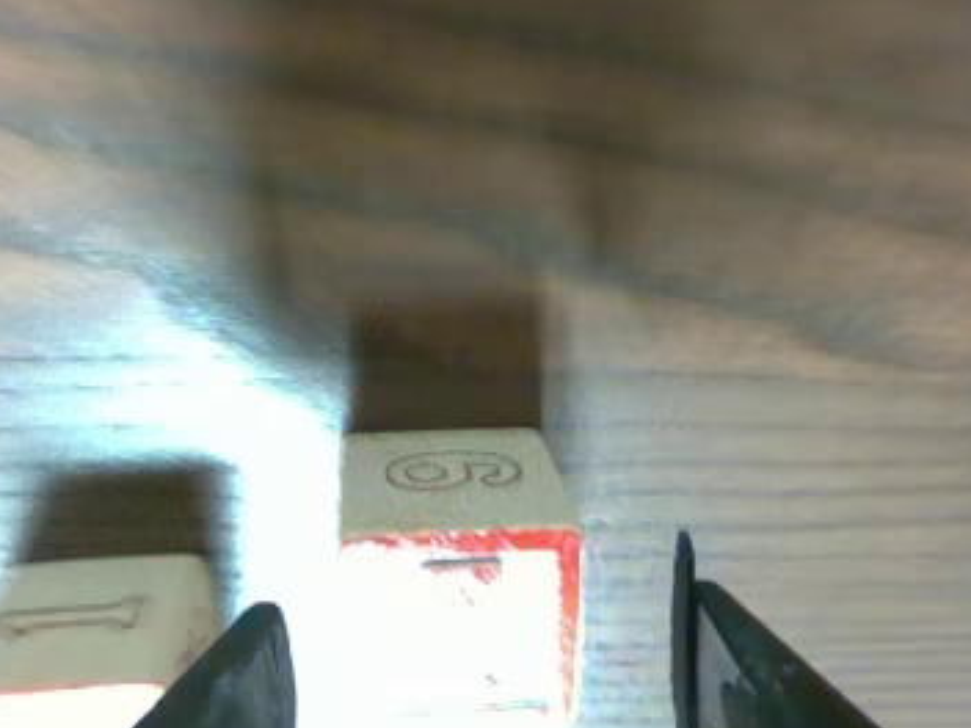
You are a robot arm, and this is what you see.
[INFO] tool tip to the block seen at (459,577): 1.2 cm
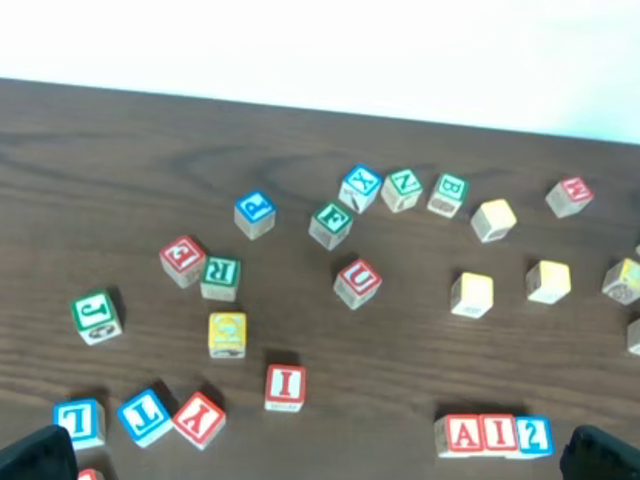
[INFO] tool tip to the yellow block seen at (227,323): 33.4 cm
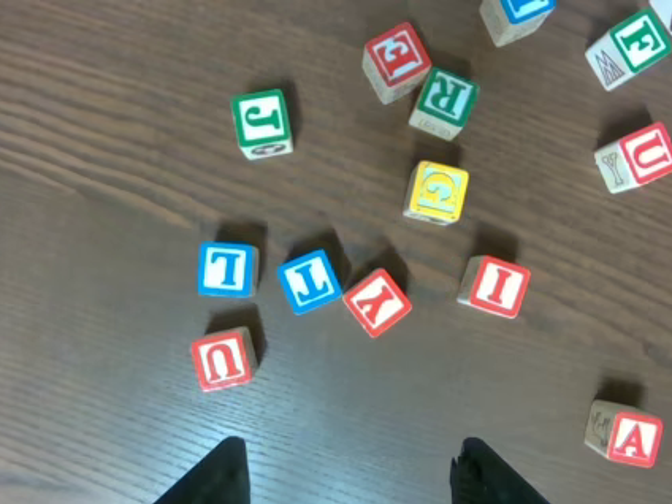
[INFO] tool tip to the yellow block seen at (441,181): 23.2 cm
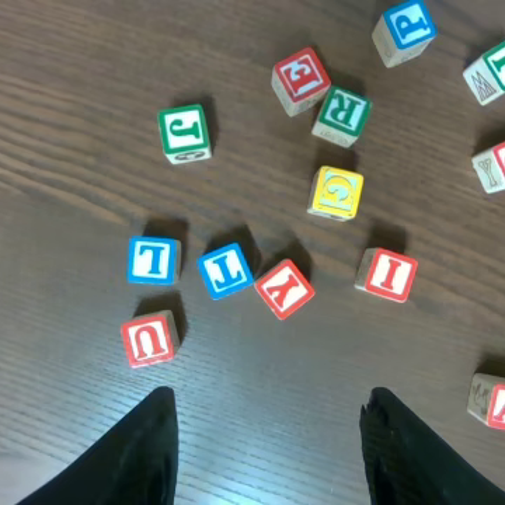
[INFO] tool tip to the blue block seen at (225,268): 21.1 cm
